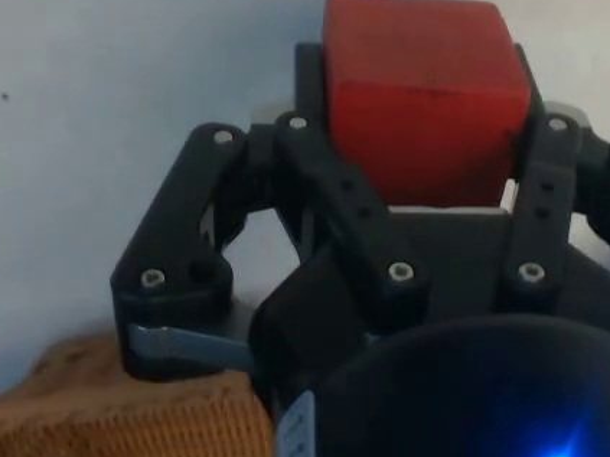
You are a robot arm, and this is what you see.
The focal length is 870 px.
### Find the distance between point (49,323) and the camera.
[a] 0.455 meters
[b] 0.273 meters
a

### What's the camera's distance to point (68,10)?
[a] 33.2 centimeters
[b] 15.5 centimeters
a

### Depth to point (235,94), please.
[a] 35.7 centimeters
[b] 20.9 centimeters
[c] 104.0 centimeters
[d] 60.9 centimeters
a

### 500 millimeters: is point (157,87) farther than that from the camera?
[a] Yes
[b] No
b

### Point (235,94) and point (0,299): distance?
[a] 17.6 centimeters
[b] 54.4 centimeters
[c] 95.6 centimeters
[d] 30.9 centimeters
a

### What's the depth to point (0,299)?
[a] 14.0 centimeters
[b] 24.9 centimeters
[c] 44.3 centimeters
c

